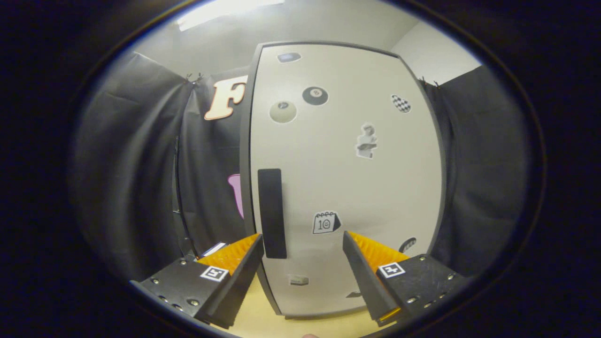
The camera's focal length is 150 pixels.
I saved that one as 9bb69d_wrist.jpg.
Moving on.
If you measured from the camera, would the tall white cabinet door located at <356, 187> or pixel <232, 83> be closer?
the tall white cabinet door located at <356, 187>
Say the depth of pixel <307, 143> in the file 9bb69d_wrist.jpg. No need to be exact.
about 8 inches
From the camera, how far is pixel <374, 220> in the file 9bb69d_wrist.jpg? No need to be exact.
about 8 inches
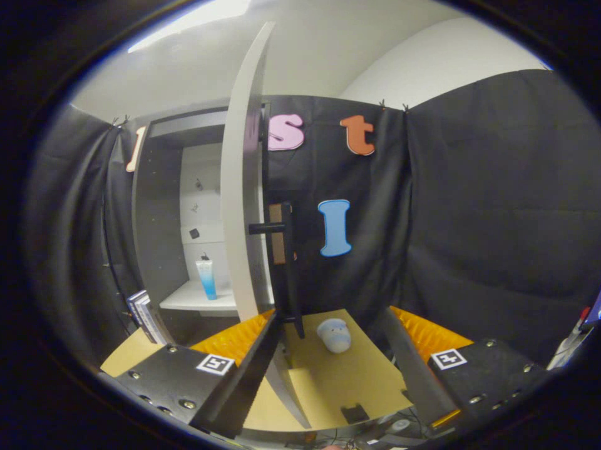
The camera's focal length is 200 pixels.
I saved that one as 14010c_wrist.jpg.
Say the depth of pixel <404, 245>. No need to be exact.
about 40 inches
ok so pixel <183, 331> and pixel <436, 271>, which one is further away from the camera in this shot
pixel <436, 271>
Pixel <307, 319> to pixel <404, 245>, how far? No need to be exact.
about 27 inches
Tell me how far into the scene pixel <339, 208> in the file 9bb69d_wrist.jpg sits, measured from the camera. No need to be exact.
about 8 inches
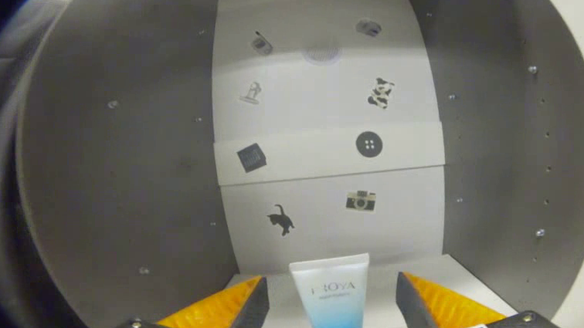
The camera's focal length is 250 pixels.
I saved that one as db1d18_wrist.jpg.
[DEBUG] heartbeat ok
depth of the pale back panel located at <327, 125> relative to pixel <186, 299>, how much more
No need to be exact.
about 5 inches
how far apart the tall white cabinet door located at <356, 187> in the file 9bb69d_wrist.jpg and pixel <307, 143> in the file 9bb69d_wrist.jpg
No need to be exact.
about 4 inches
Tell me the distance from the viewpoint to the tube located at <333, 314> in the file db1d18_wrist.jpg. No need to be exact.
about 6 inches
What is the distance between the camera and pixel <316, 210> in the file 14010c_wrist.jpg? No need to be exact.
about 37 inches
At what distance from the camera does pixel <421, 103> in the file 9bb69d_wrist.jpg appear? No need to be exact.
about 8 inches
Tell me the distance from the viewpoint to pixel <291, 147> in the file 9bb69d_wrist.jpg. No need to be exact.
about 8 inches
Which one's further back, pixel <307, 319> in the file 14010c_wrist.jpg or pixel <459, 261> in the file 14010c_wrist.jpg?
pixel <307, 319> in the file 14010c_wrist.jpg
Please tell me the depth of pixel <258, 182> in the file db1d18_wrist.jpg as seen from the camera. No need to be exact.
about 14 inches
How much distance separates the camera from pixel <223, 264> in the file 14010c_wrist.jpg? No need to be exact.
about 29 inches
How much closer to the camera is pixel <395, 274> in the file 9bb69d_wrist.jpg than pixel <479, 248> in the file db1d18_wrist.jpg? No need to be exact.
7 inches
